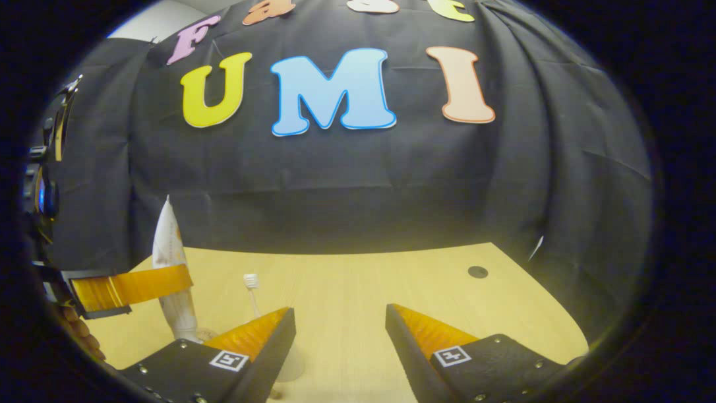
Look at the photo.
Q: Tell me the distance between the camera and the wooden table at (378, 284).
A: The depth is 0.429 metres.
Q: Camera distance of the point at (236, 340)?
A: The camera is 0.077 metres from the point at (236, 340).
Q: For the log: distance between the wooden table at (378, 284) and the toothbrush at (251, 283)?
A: Best guess: 0.294 metres.
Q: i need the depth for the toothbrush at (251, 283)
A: The depth is 0.209 metres.
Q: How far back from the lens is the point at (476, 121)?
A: About 0.528 metres from the camera.
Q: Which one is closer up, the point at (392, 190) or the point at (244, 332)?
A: The point at (244, 332) sits closer.
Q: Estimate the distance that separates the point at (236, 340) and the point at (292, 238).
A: I get 0.605 metres.
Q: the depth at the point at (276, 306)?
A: Roughly 0.345 metres from the viewpoint.
